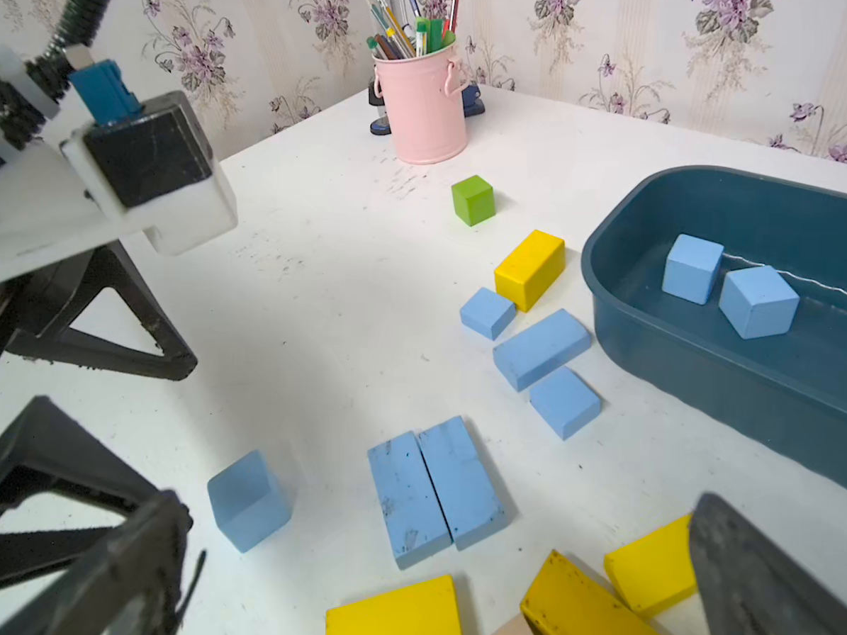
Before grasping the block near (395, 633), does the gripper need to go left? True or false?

true

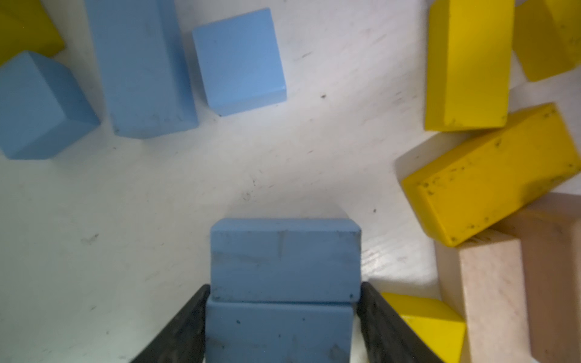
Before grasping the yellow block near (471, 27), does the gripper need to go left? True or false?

false

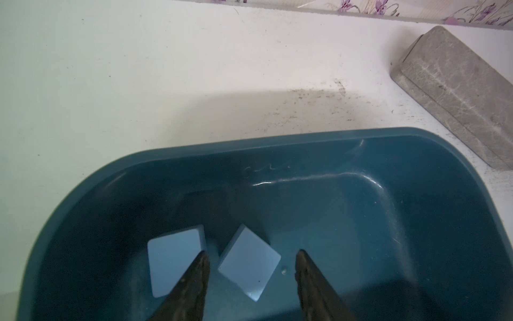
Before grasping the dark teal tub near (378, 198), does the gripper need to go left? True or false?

false

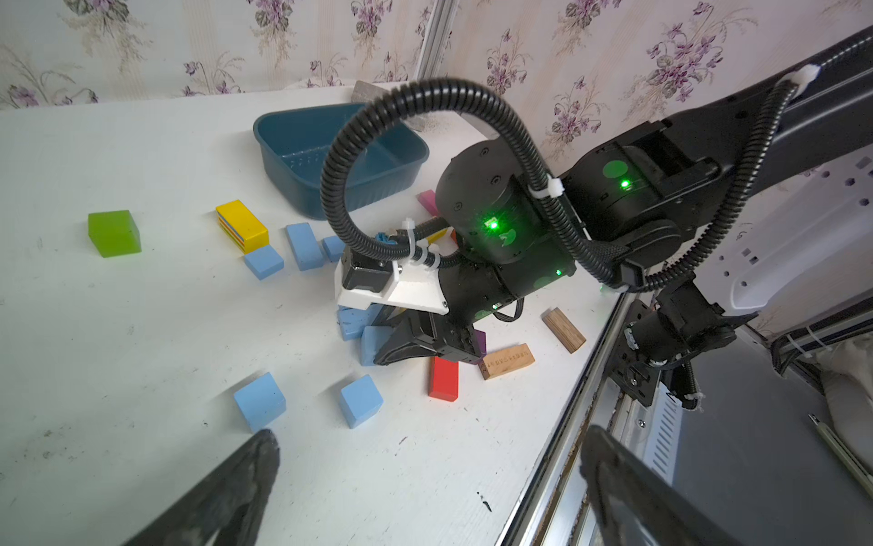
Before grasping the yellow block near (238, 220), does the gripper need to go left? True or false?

true

